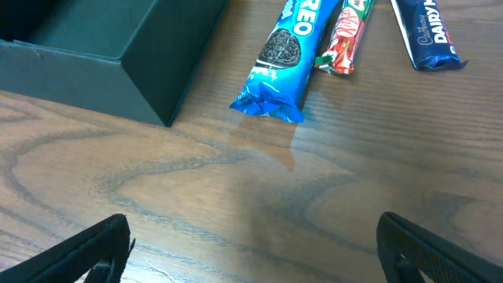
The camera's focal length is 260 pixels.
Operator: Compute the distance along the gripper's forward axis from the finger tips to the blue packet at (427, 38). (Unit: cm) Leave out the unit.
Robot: 16.0
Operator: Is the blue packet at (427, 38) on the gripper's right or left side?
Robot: right
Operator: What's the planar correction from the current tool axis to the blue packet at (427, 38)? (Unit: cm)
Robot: right: 15.0, up: 6.1
